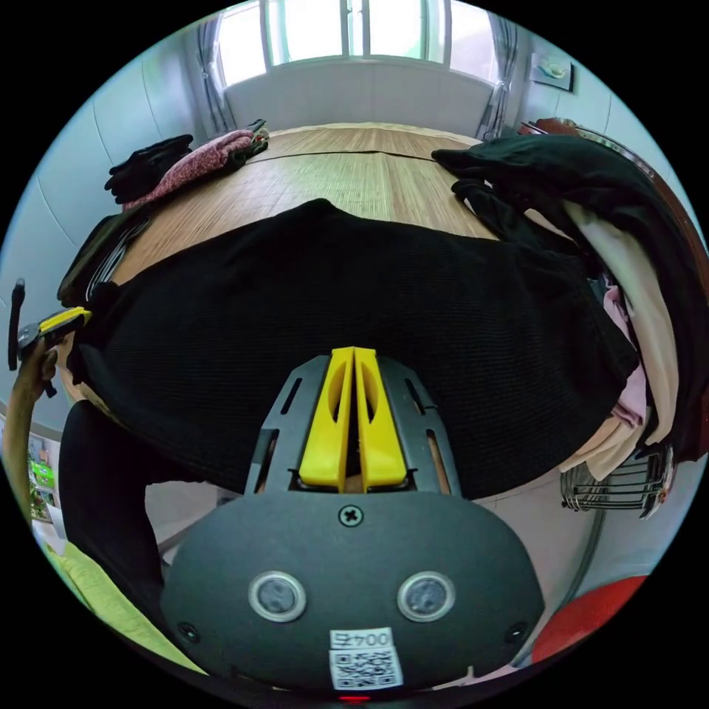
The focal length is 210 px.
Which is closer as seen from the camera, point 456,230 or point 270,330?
point 270,330

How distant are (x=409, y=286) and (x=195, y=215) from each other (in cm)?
61.7

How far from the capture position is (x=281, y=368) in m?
0.18

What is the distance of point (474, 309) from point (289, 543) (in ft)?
0.78

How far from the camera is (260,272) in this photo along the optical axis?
0.742 feet

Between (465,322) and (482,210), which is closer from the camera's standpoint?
(465,322)

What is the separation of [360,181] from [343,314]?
0.44 meters

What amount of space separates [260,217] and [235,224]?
5.7 cm

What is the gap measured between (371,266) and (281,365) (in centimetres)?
14.9

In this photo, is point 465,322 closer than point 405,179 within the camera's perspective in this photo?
Yes

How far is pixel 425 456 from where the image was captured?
66 millimetres

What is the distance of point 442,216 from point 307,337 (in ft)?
1.24

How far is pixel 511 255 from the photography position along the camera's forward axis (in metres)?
0.23

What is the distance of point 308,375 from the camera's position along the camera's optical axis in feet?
0.33

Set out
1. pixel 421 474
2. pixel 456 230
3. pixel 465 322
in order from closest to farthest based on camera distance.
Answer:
pixel 421 474 → pixel 465 322 → pixel 456 230

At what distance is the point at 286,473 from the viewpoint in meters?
0.06

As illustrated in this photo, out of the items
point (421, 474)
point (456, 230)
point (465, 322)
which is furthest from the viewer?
point (456, 230)

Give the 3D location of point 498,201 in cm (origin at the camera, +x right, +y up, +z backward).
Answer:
(32.9, 37.4, -33.2)

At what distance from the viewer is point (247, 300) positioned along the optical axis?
21.2 centimetres

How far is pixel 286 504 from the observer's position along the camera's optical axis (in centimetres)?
4.7

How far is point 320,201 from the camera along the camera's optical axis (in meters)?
0.25

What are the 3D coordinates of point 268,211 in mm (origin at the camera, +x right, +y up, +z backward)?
(-187, 315, -347)

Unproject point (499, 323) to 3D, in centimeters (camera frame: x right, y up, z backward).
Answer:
(15.3, 4.1, -19.2)
